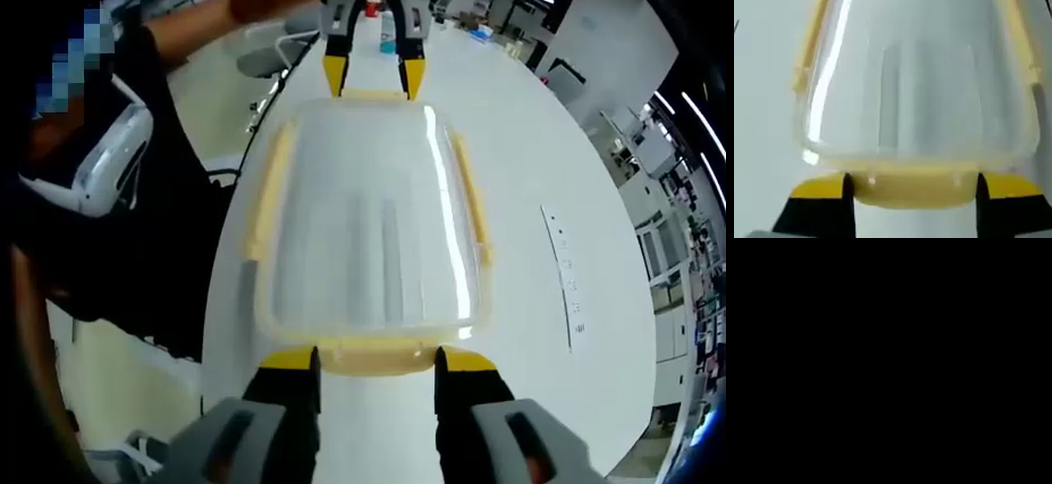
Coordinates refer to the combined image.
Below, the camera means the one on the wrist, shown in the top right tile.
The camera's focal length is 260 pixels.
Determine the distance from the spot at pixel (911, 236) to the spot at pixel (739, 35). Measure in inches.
approx 17.1 in
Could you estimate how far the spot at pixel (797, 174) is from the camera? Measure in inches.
Its depth is about 12.3 in.
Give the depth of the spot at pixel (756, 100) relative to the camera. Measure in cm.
Estimated at 35.4 cm.
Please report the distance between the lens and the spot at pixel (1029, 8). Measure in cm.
About 33.2 cm from the camera.
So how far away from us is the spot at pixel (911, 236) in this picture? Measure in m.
0.273 m from the camera.
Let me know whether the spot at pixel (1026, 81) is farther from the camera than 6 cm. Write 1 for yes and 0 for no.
1
